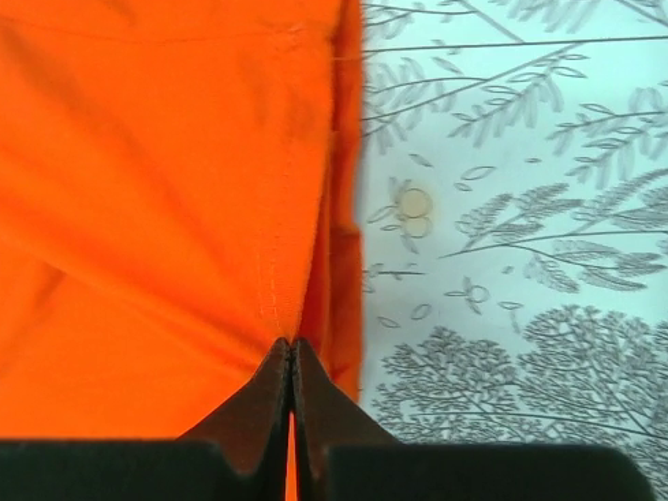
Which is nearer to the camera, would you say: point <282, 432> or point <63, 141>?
point <282, 432>

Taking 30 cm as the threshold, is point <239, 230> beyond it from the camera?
no

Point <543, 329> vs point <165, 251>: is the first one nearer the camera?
yes

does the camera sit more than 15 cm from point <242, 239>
yes

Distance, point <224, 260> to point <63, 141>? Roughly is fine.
8 cm

